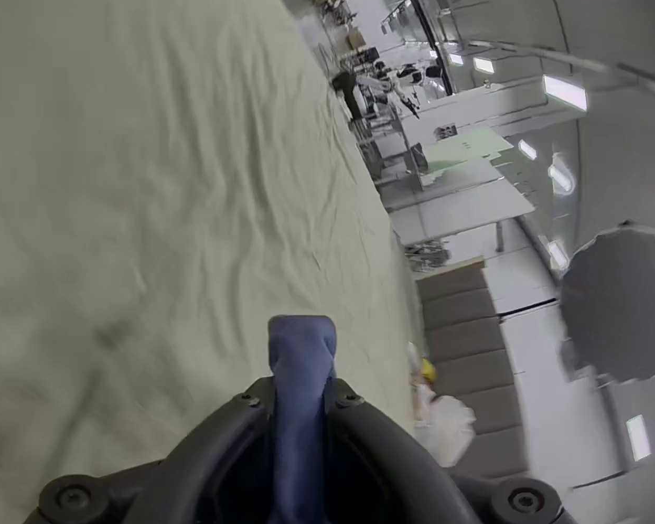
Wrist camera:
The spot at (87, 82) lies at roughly 127 millimeters from the camera.
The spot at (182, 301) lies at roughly 185 millimeters from the camera.
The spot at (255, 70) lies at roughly 378 millimeters from the camera.
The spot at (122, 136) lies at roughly 156 millimeters from the camera.
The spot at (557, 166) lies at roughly 6012 millimeters from the camera.
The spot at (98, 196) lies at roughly 136 millimeters from the camera.
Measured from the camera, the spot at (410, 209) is 3748 millimeters away.
